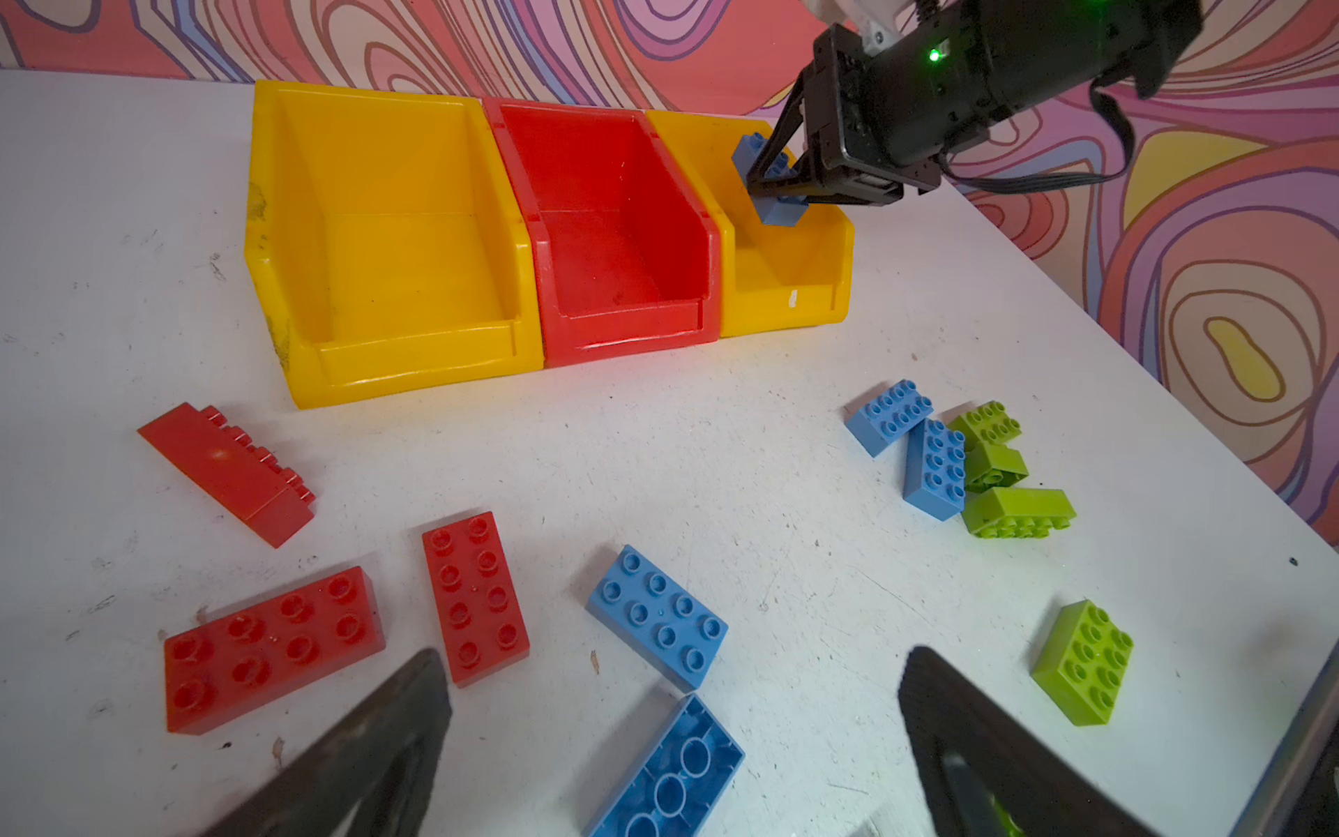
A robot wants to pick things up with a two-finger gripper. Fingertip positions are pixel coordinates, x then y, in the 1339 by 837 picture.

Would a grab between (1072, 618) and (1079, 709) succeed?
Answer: No

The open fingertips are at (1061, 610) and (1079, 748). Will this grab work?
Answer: No

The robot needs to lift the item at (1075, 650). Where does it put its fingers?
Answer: [[1026, 619], [1126, 707]]

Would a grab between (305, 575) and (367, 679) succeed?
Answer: Yes

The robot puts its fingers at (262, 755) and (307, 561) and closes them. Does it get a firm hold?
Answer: Yes

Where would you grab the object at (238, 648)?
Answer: [[281, 582], [301, 720]]

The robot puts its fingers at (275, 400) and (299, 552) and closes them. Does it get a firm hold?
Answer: No

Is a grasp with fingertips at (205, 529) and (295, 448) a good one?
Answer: Yes

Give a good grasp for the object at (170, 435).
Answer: [[189, 522], [296, 446]]

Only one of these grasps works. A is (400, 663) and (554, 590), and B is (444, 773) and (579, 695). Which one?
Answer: A

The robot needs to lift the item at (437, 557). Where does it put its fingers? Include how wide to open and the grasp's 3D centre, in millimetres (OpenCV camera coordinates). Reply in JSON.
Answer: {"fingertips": [[413, 624], [533, 576]], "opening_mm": 54, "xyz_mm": [-93, 83, 221]}

